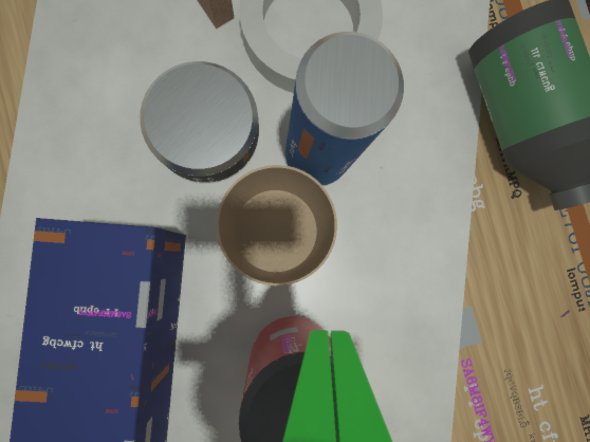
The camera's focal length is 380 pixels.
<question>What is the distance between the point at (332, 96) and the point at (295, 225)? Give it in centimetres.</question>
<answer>Approx. 14.1 cm</answer>
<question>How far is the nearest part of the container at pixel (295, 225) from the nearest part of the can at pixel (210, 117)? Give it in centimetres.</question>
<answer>Approx. 1.7 cm</answer>
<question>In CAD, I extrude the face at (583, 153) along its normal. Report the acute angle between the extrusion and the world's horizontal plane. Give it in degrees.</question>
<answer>Approx. 50°</answer>
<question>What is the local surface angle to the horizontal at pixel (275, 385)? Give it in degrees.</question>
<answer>Approx. 0°</answer>
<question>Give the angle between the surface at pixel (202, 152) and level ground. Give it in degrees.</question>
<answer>Approx. 0°</answer>
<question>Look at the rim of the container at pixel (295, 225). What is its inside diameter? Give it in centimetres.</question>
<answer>Approx. 7.5 cm</answer>
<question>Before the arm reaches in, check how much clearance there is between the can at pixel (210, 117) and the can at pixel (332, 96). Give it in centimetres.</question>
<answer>Approx. 2.3 cm</answer>
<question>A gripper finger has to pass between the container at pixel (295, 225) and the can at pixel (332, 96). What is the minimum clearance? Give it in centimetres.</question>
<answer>Approx. 0.5 cm</answer>
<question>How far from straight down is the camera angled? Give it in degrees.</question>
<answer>Approx. 6°</answer>
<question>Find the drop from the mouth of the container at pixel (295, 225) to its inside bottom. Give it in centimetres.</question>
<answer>Approx. 5.8 cm</answer>
